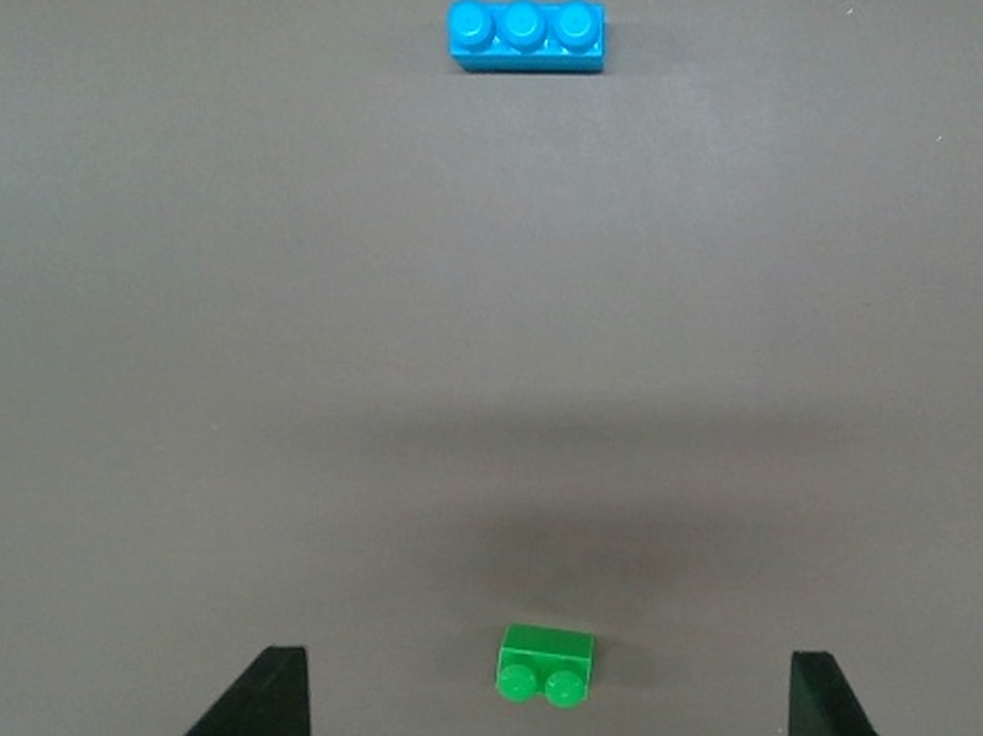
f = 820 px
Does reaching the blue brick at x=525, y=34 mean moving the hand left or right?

left

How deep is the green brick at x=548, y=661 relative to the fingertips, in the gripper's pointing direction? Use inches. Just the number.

14.7

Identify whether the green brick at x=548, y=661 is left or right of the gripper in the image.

left

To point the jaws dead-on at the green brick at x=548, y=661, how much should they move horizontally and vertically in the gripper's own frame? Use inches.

left 1.1 / down 6.9

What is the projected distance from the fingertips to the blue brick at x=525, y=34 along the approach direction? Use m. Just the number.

0.342

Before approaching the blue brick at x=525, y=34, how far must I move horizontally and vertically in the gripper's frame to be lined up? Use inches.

left 1.5 / up 9.0

